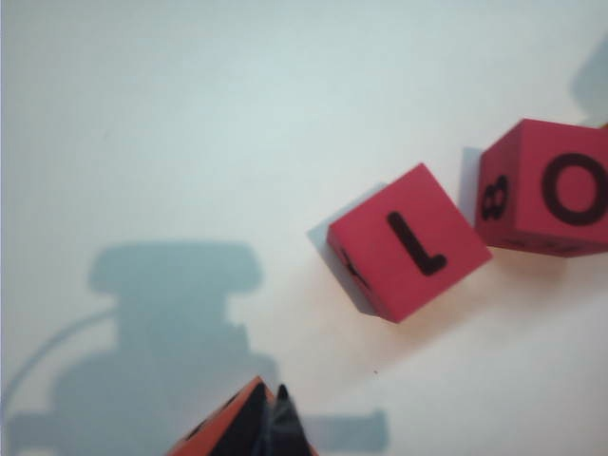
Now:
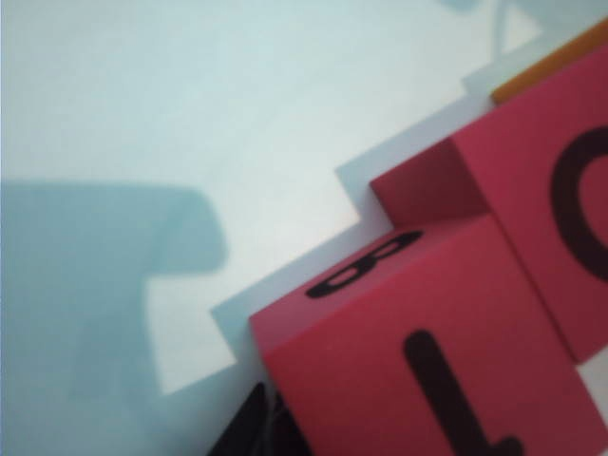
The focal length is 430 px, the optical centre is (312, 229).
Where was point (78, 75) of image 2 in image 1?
[345, 102]
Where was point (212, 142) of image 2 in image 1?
[403, 137]
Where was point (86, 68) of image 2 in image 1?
[349, 99]
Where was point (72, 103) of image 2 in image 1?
[342, 114]
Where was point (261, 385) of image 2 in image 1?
on the gripper
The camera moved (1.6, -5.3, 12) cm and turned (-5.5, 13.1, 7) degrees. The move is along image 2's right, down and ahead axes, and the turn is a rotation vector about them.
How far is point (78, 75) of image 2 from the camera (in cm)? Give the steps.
Same point in image 1: (345, 102)
Lens distortion: small
Corrected for the turn = (345, 102) rotated by (5.5, -13.1, -7) degrees = (226, 57)
Shift in x = 226 - 78 = 148 px
Pixels from centre = 226 - 312 = -86 px
Depth = (focal length * move right - pixels from centre * move ahead) / shift = (430 * 1.6 - (-86) * 12) / 148 = (688 - (-1032)) / 148 = 1720 / 148 = 11.6 cm
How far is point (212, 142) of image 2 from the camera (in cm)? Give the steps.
Same point in image 1: (403, 137)
Lens distortion: small
Corrected for the turn = (403, 137) rotated by (5.5, -13.1, -7) degrees = (290, 90)
Shift in x = 290 - 212 = 78 px
Pixels from centre = 290 - 312 = -22 px
Depth = (focal length * move right - pixels from centre * move ahead) / shift = (430 * 1.6 - (-22) * 12) / 78 = (688 - (-264)) / 78 = 952 / 78 = 12.2 cm
